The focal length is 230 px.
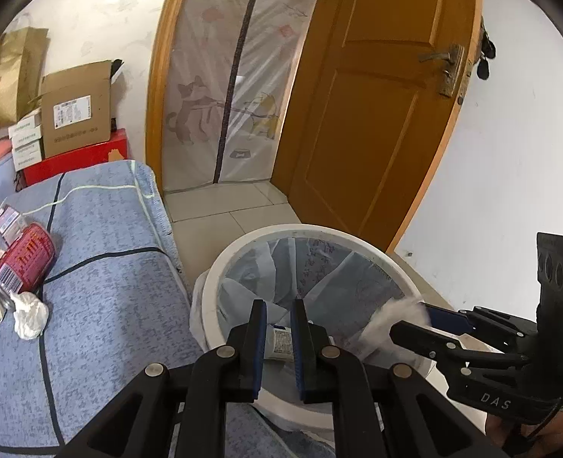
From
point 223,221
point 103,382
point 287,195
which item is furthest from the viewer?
point 287,195

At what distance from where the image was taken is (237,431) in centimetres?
10.5

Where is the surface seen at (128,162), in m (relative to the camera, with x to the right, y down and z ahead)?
(-0.291, -0.133, 0.368)

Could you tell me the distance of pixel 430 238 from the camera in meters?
0.947

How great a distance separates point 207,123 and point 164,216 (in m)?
1.027

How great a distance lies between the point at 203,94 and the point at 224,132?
27.0cm

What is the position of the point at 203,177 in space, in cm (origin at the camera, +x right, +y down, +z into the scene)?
(-47.3, -32.0, 135.2)

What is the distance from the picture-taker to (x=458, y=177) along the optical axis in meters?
0.776

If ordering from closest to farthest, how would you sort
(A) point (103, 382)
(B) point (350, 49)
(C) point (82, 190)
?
1. (A) point (103, 382)
2. (C) point (82, 190)
3. (B) point (350, 49)

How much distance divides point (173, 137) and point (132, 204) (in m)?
0.989

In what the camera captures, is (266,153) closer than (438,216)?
No

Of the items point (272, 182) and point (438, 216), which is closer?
point (438, 216)

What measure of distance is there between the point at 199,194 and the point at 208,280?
1.214 m

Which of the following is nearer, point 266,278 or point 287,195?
point 266,278

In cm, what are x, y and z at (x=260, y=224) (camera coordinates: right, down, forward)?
(-10.7, -2.4, 121.1)

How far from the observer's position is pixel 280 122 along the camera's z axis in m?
1.400

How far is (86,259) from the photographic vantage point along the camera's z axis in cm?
17.4

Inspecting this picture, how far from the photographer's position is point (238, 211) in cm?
125.9

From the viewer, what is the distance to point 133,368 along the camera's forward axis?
0.116 meters

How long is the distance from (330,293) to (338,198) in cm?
69.4

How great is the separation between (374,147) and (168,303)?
79.8 cm

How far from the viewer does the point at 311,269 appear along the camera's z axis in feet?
1.106

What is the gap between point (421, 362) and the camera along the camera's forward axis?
16.7 cm
